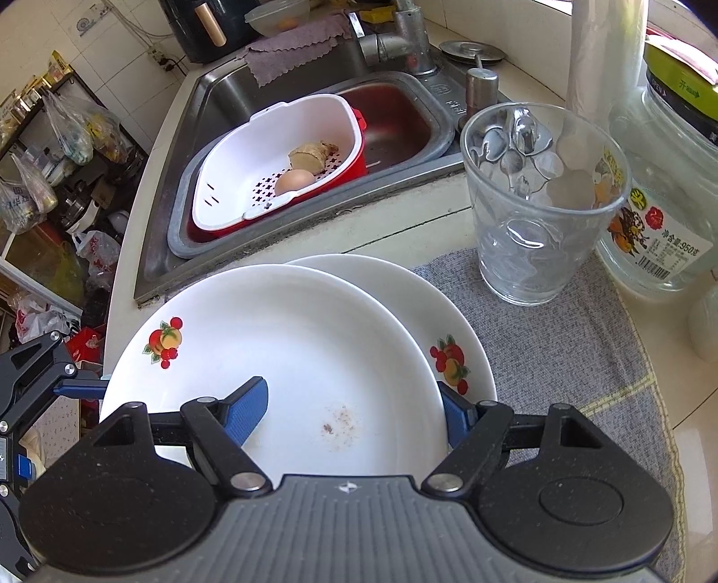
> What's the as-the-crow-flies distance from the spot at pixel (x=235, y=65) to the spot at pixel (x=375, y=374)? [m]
0.776 metres
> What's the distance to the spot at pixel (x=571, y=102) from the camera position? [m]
0.170 metres
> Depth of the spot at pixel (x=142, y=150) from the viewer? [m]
1.409 metres
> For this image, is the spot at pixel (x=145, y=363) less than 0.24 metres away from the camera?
yes
